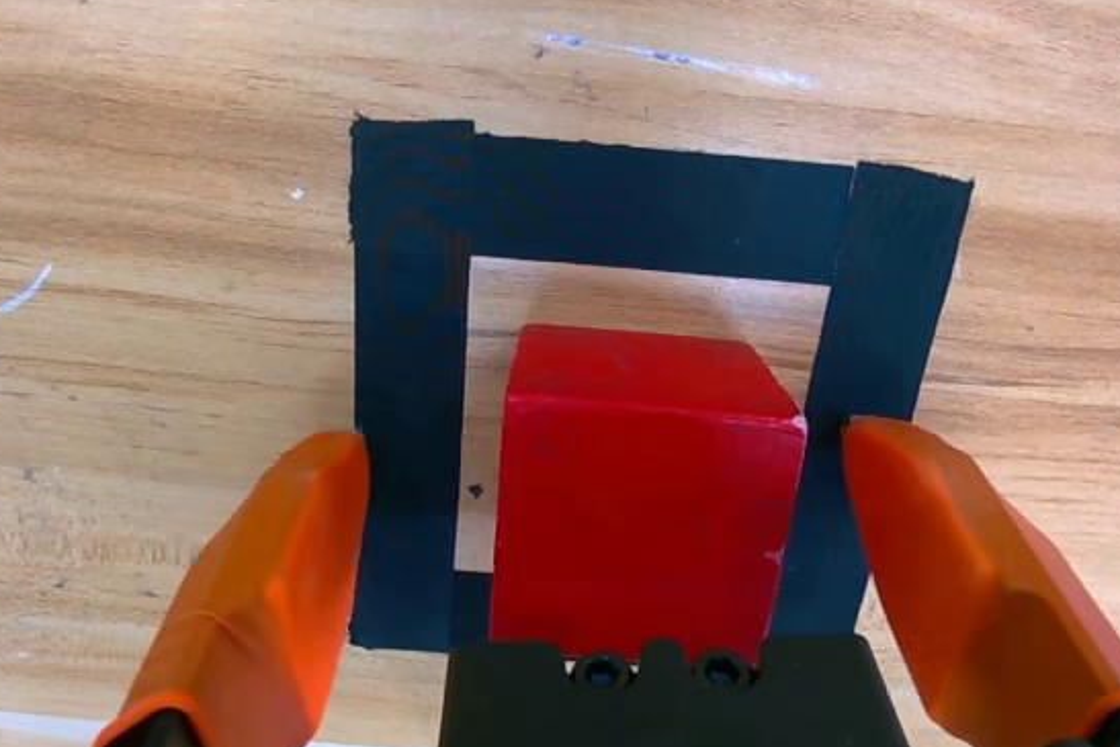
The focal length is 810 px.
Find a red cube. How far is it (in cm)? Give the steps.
Position in the image: (652, 453)
Endpoints: (501, 485), (791, 507)
Apparent size = √((791 - 501)² + (507 - 485)²) = 291 px
Actual size ≈ 3.9 cm
Depth = focal length × actual size / apparent size = 810 × 3.9 / 291 = 10.9 cm
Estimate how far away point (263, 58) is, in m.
0.13
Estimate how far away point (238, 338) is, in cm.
14.4
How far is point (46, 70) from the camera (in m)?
0.13
